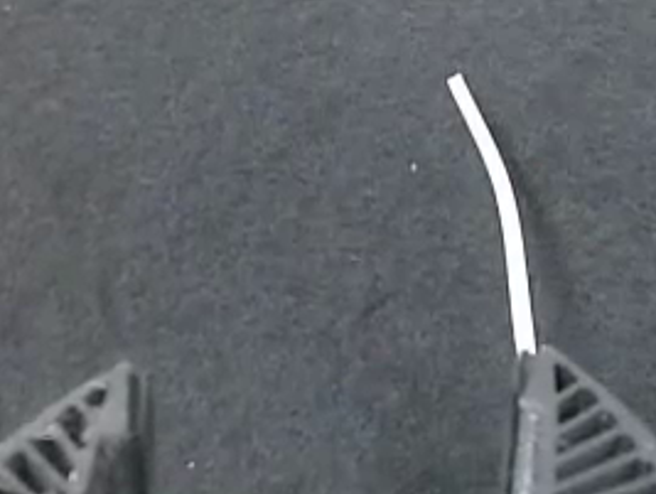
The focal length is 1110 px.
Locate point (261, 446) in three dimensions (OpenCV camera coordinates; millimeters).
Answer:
(-12, 36, 200)

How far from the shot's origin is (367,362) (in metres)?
0.21

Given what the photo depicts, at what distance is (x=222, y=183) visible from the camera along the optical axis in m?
0.24

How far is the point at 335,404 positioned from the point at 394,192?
0.165 ft

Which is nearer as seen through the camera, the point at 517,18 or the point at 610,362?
the point at 610,362

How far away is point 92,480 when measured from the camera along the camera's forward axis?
0.11 metres

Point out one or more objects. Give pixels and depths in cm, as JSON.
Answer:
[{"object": "thin white tube", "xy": [495, 180], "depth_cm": 23.3}]

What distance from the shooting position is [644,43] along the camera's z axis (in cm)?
25.3

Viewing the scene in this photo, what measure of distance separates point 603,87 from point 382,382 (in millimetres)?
87

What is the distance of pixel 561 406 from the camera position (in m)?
0.12

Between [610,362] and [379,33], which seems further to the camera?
[379,33]

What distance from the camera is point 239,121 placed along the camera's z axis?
246 mm

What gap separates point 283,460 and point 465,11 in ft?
0.39

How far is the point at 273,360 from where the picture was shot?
0.692ft

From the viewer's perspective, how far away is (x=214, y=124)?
246 mm

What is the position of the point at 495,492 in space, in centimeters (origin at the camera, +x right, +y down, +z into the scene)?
(2.9, 4.2, 19.4)
